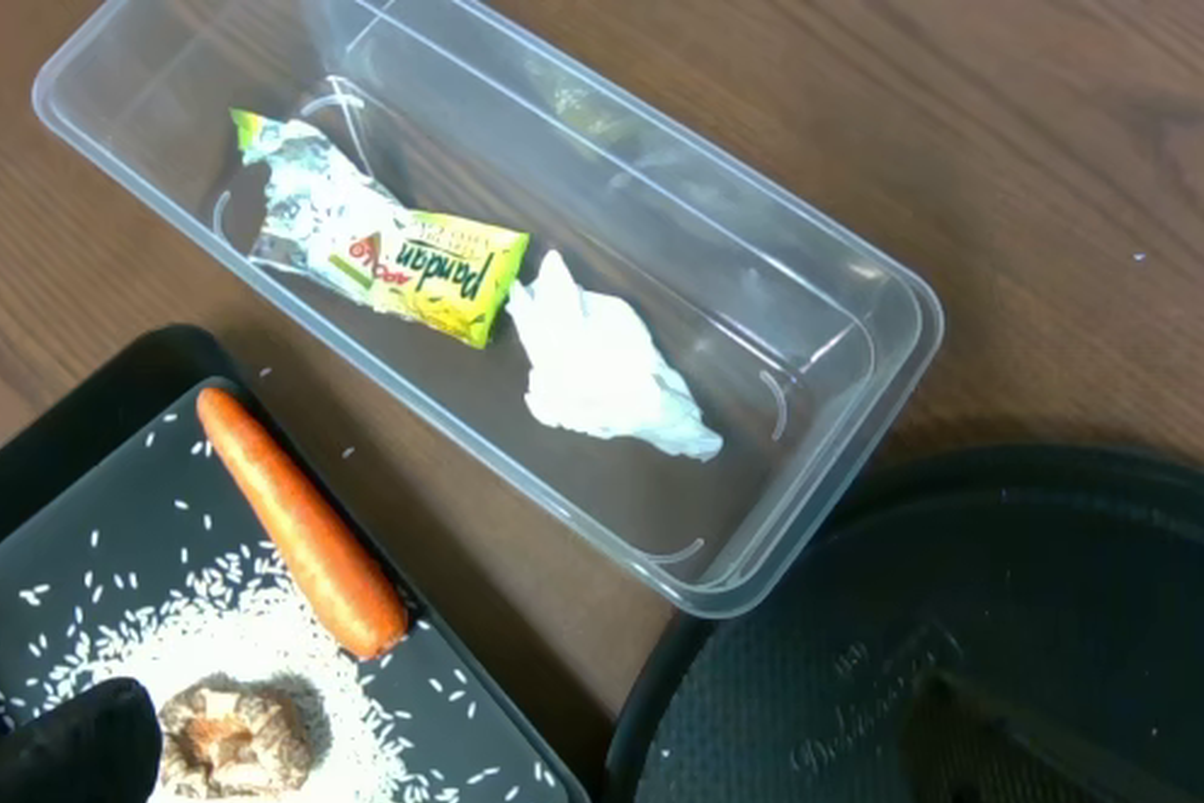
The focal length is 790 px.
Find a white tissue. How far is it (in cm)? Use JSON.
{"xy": [608, 391], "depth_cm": 31.4}
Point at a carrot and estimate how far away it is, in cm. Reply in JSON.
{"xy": [333, 568], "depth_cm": 31.1}
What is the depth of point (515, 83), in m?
0.311
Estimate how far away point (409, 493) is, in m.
0.344
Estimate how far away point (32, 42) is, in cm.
42.2
